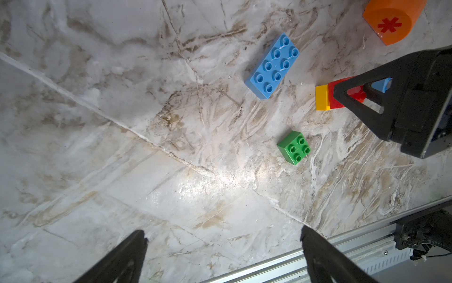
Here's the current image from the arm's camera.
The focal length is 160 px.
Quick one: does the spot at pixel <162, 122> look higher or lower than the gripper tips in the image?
higher
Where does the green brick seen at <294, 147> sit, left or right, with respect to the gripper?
right
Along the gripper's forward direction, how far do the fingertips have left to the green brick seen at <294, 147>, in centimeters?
12.8
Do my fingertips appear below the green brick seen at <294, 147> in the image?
yes
